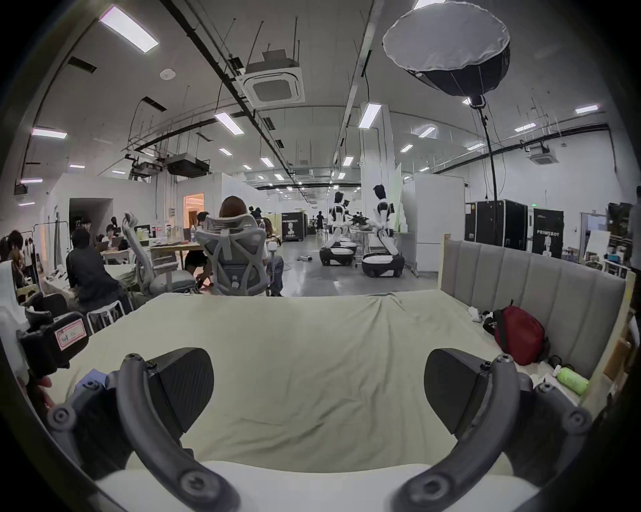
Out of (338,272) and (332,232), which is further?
(332,232)

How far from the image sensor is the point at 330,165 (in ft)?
24.799

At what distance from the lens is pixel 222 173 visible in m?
5.933

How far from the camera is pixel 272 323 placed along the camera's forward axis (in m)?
0.813

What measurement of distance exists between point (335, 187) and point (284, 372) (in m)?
7.493

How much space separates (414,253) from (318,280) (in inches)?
68.27

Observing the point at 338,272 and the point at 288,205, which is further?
the point at 288,205

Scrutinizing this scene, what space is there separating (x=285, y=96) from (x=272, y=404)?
12.716 feet

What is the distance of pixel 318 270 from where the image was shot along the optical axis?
3.604m

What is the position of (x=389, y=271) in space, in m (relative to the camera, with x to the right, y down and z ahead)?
(1.129, 0.243, 2.979)

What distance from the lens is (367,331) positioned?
28.94 inches

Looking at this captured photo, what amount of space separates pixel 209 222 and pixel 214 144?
24.022ft

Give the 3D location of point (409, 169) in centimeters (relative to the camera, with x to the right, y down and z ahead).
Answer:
(347.8, -337.9, 639.7)

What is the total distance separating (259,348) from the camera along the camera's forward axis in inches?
24.55

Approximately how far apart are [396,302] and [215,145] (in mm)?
8271

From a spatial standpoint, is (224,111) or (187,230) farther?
(224,111)

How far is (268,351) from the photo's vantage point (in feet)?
2.006

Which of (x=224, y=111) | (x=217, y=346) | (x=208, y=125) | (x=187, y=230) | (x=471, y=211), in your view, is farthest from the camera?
(x=208, y=125)

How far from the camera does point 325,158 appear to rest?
747.9 cm

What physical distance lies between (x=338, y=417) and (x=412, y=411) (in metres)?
0.187

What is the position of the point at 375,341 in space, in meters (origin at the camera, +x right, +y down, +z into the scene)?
(0.208, 0.324, 0.660)

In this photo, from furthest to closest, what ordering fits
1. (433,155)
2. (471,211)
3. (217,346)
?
(433,155) → (471,211) → (217,346)

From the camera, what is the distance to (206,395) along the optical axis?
6.9 cm
